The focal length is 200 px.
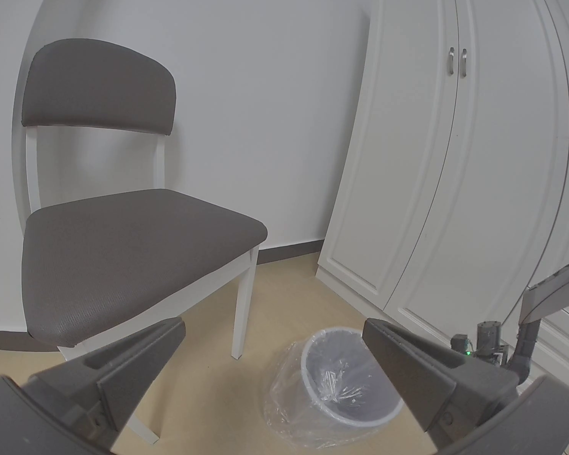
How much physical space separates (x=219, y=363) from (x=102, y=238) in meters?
0.484

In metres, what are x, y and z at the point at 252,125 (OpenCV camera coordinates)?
(-0.125, -0.407, 0.721)

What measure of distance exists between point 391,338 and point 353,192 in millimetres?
813

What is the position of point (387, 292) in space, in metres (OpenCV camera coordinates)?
(0.412, 0.261, 0.721)

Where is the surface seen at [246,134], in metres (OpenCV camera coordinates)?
(-0.147, -0.368, 0.723)

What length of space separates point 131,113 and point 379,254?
36.29 inches

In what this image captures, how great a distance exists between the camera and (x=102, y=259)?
17.2cm

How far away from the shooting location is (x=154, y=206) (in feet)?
1.134

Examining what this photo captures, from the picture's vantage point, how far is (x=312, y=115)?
2.857 ft

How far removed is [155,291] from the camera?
0.561 ft

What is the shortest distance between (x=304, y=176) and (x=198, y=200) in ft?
2.166

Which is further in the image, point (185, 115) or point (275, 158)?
point (275, 158)

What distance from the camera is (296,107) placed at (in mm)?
800

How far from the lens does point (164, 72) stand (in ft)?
1.251

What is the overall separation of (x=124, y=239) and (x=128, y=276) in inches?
3.43

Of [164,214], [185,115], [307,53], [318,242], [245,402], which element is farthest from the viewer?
[318,242]

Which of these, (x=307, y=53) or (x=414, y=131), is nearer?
(x=414, y=131)

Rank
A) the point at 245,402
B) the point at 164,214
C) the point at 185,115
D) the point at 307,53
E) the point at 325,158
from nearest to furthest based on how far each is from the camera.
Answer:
the point at 164,214
the point at 245,402
the point at 185,115
the point at 307,53
the point at 325,158

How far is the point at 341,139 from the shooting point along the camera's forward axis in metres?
1.050

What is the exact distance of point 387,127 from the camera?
66.3cm

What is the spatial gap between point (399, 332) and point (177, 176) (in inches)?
29.18

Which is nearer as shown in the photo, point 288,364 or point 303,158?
point 288,364

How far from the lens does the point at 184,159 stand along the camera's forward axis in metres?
0.622
